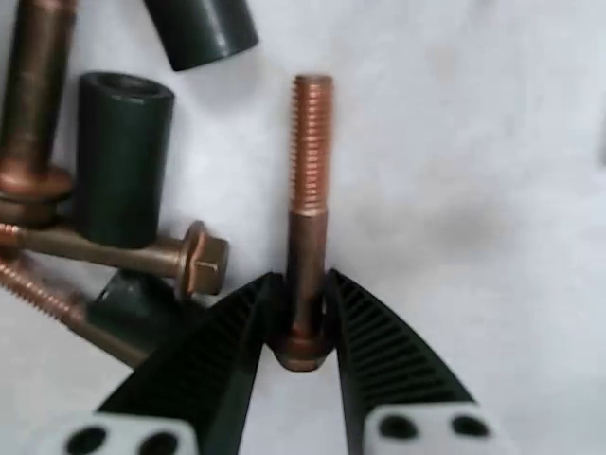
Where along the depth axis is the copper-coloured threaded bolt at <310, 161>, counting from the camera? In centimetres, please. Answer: 10.8 centimetres or so.
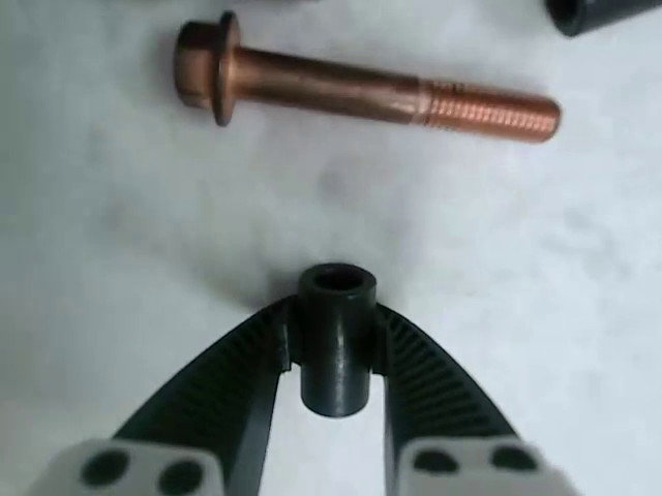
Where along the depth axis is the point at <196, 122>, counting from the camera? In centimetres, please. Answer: 12.8 centimetres or so.
